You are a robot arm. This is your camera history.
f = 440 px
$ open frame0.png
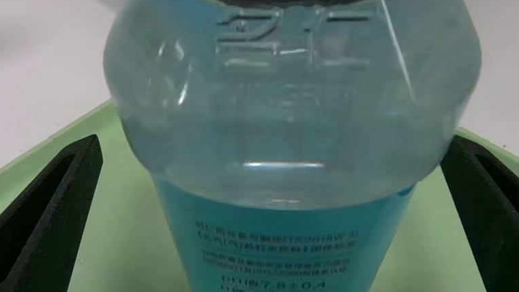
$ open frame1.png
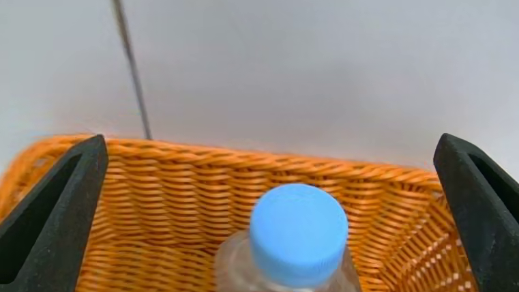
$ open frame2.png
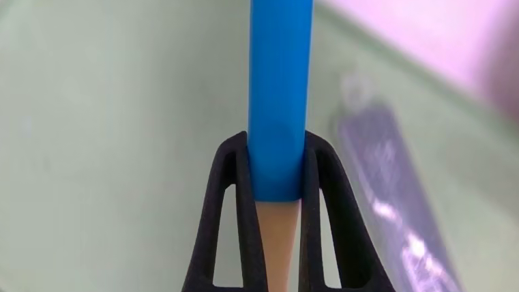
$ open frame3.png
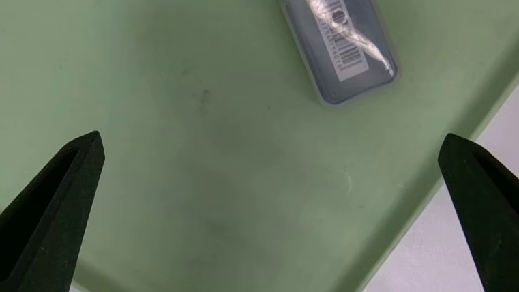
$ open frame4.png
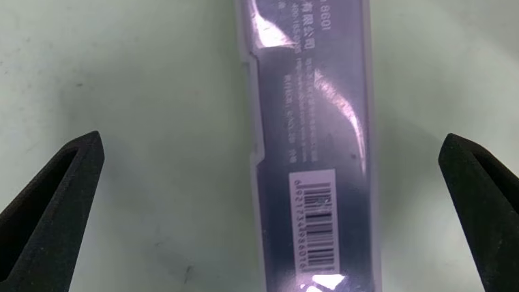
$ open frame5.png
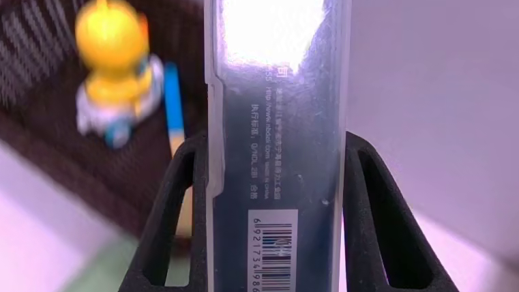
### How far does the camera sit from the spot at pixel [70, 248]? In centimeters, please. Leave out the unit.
35.4

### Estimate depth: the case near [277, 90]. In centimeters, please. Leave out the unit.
10.0

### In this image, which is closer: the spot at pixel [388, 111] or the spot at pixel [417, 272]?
spot at pixel [417, 272]

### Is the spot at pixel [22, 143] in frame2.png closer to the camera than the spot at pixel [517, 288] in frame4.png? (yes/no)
no

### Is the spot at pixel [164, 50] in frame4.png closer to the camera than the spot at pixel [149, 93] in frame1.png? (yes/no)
yes

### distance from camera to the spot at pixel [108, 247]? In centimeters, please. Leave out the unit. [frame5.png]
35.8

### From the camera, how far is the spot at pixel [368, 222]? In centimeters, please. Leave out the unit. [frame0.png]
8.3

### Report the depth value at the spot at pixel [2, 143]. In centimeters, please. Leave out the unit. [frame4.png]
13.7

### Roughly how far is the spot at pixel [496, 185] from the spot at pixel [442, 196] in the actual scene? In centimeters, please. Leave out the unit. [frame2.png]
3.2

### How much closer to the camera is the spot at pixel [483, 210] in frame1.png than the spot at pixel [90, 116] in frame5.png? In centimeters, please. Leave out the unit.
28.3

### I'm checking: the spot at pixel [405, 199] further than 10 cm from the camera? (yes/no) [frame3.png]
yes

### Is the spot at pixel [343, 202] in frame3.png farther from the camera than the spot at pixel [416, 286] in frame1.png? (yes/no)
no

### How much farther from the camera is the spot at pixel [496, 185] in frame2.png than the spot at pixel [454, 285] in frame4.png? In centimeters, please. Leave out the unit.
12.2

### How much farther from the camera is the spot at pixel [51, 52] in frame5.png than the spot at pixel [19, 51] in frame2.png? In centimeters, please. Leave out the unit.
14.6

